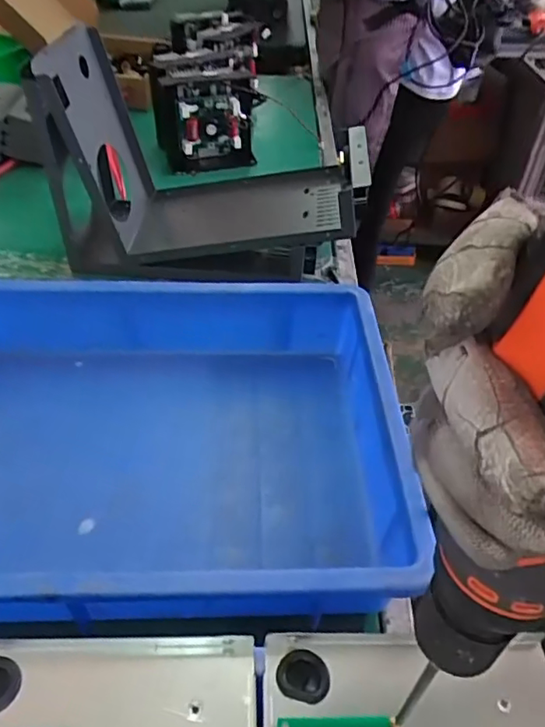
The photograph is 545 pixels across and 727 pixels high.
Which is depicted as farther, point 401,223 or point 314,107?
point 401,223

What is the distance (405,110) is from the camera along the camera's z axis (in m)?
1.205

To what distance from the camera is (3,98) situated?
2.905 ft

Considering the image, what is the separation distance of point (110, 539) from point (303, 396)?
21.2cm

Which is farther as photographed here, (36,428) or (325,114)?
(325,114)

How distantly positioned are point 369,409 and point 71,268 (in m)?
0.406

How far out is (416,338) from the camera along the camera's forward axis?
1756 mm

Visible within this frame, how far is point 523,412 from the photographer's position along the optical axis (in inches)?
5.21

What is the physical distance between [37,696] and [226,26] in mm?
1125

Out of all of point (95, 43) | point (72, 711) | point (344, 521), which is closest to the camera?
point (72, 711)

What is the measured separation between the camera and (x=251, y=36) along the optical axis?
3.622 feet

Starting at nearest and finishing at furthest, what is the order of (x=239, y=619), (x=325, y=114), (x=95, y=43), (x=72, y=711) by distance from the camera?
(x=72, y=711) → (x=239, y=619) → (x=95, y=43) → (x=325, y=114)

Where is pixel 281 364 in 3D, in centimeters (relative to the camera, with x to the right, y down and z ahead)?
(0.9, 0.1, 56.8)

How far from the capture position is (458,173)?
2.237 metres

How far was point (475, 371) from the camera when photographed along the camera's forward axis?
0.139 metres

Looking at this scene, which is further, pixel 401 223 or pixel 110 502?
pixel 401 223

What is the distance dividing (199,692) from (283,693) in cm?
4.1

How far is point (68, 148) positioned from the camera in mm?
580

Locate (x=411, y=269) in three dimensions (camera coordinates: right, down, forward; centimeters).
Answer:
(49.5, -33.4, 205.0)

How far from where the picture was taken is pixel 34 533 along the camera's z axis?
425 millimetres

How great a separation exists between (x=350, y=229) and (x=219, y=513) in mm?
332

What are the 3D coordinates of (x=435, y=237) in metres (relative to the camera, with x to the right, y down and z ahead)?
(0.574, -0.445, 2.024)
